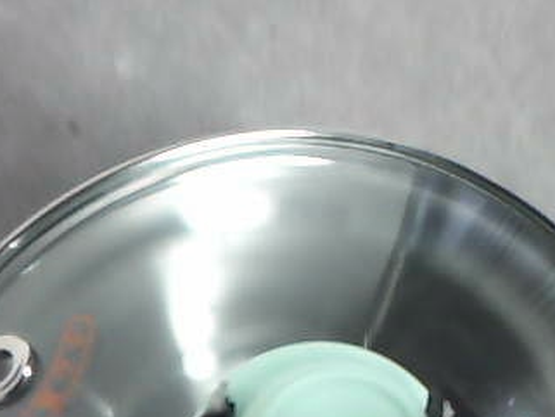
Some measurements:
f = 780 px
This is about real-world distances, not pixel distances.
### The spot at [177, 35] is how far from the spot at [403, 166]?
221 mm.

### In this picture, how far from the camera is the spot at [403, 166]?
184 mm.

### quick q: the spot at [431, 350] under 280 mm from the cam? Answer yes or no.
Yes.

